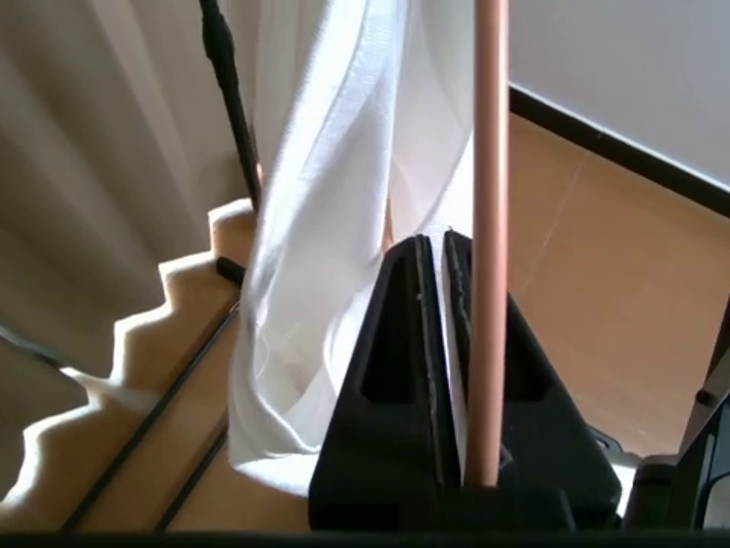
closer to camera (point (218,140) vs point (46,324)): point (46,324)
point (52,206) depth value (centimetres): 83.2
distance camera to point (227,334) (centimetres): 128.1
further back: point (654,346) or point (184,471): point (654,346)
depth to point (685,247) (centimetres): 145.7
Euclidean point (46,324)–point (218,140) (centimetres): 52.9
